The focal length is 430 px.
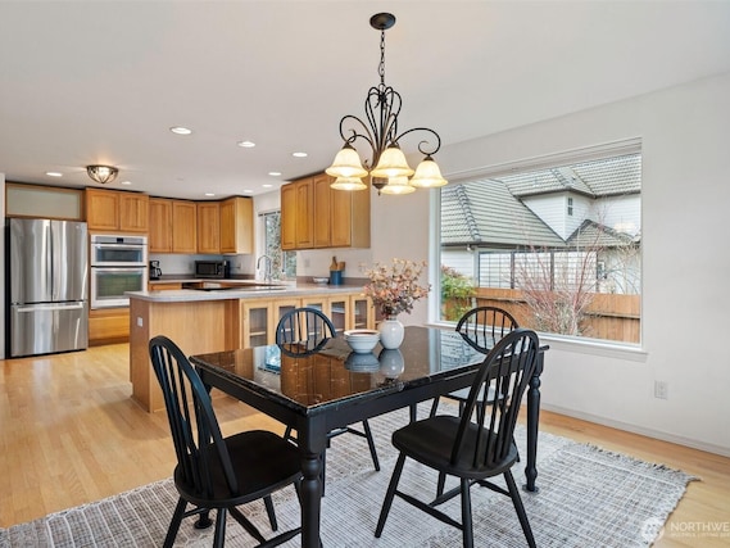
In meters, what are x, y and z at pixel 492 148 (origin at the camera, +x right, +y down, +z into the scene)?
(1.07, -1.06, 3.69)

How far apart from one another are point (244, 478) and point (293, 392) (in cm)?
32

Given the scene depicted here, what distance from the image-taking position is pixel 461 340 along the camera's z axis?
2.40 m

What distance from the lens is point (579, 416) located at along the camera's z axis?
10.6 feet

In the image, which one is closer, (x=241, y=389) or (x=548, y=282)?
(x=241, y=389)

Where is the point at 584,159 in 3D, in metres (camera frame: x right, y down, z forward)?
(1.61, -0.84, 3.25)

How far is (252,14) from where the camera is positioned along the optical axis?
74.3 inches

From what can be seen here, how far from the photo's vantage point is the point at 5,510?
195 centimetres

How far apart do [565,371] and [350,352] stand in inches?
80.3

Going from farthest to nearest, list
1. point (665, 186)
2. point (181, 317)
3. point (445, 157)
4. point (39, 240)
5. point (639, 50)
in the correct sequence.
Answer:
point (39, 240) > point (445, 157) > point (181, 317) > point (665, 186) > point (639, 50)

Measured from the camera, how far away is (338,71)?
2445mm

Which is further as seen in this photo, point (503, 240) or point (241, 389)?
point (503, 240)

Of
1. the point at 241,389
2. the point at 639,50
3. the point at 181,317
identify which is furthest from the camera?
the point at 181,317

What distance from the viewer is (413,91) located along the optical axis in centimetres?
276

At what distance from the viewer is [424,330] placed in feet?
8.91

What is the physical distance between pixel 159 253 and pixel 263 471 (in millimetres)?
6038

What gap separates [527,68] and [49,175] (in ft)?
17.3

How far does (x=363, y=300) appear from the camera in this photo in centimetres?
463

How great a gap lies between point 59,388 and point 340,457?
117 inches

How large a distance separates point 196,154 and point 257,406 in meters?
3.37

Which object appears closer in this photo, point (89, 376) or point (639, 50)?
point (639, 50)

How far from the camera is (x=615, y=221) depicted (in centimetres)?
318

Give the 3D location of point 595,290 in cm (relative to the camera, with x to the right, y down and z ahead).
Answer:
(172, 12, 329)
